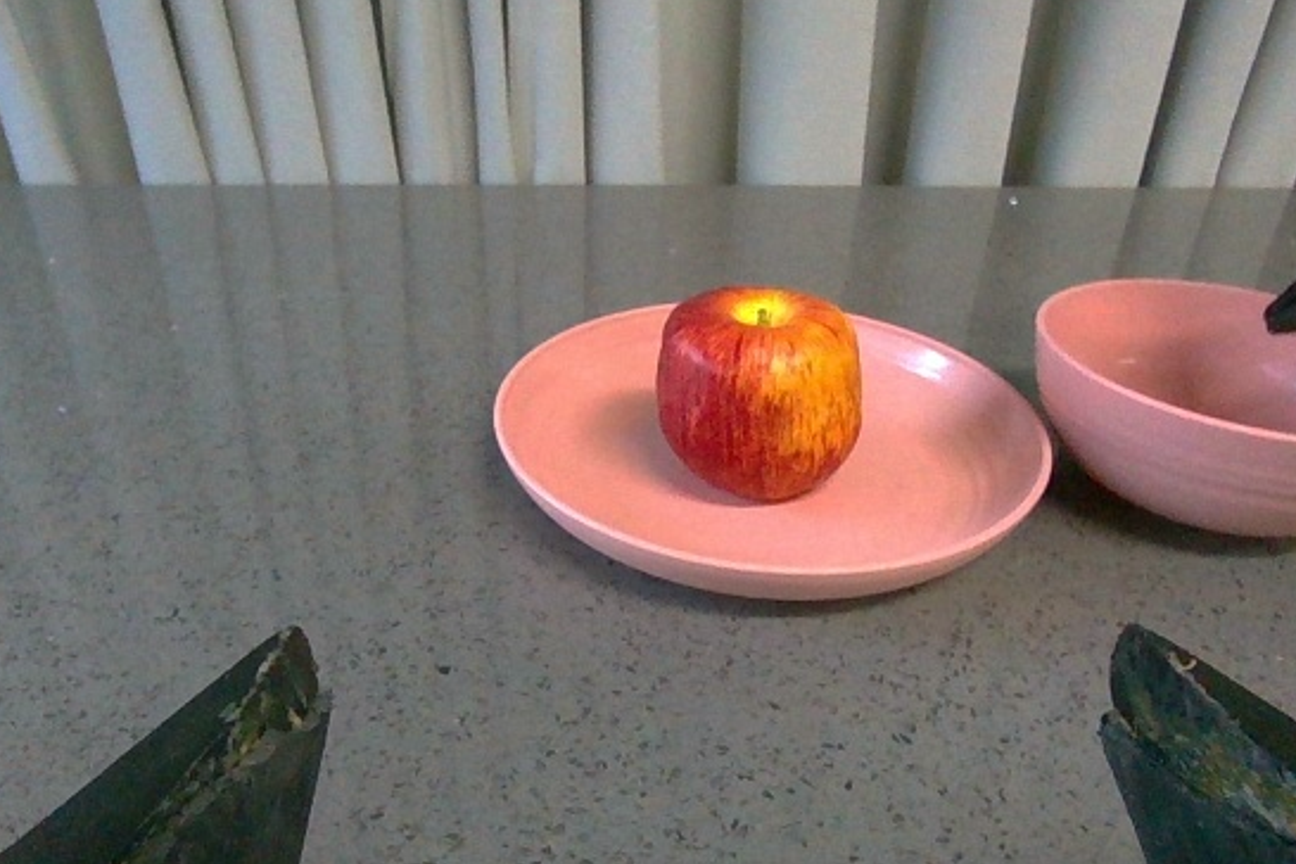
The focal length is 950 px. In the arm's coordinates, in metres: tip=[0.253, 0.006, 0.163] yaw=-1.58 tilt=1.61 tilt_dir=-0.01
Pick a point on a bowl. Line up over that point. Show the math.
Bowl: pixel (1206, 454)
Spot straight below the gripper: below the picture
Offset right in the picture ≈ 0.172 m
Offset up in the picture ≈ 0.171 m
Picture right, in the arm's axes = (cos(yaw), sin(yaw)) = (cos(-1.58), sin(-1.58)) = (-0.009, -1.000)
Picture up, in the arm's axes = (-sin(yaw), cos(yaw)) = (1.000, -0.009)
Move = offset right * picture right + offset up * picture up = 0.172 * (-0.009, -1.000) + 0.171 * (1.000, -0.009) = (0.169, -0.174) m
Target = tip + move = (0.253, 0.006) + (0.169, -0.174) = (0.422, -0.168) m
Length of the move = sqrt(0.169^2 + (-0.174)^2) = 0.243 m
Lined up before the move (within 0.02 m)? 0.243 >= 0.02, so no
